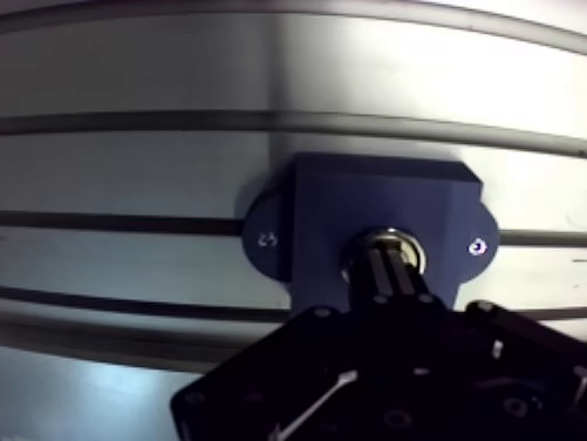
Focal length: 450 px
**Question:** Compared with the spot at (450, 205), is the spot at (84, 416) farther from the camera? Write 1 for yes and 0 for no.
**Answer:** 1

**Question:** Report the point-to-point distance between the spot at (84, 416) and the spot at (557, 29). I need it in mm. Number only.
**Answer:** 345

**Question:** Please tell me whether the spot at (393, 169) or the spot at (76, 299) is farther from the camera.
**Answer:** spot at (76, 299)

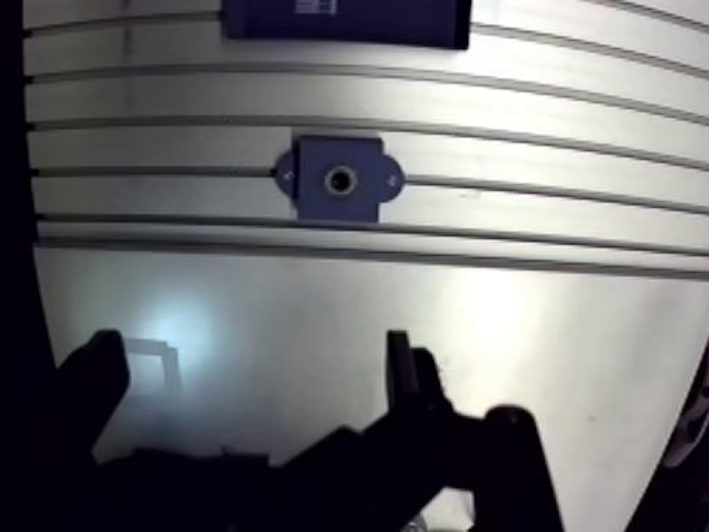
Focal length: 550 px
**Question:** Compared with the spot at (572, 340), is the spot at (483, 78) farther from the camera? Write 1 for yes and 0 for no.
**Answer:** 0

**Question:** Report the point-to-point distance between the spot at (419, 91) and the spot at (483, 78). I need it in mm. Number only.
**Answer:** 63

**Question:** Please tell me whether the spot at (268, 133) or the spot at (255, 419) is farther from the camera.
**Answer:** spot at (255, 419)

